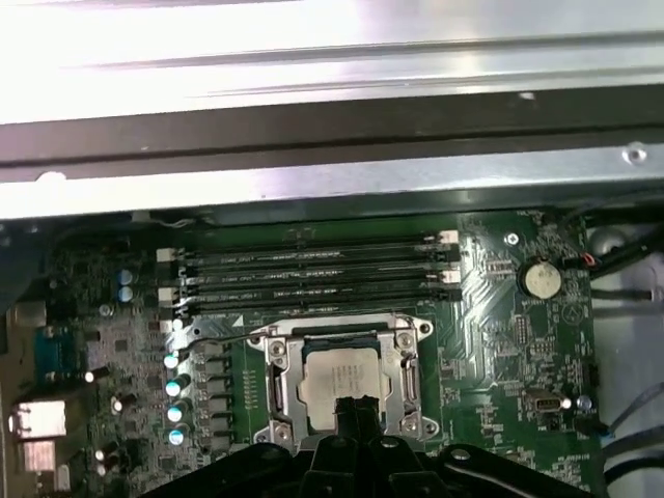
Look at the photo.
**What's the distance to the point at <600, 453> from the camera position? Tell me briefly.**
21.3 cm or so.

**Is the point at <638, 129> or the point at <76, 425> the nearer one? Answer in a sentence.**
It's the point at <638, 129>.

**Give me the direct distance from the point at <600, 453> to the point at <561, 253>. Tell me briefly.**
10.7 cm or so.

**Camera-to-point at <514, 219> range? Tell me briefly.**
Roughly 23.2 cm.

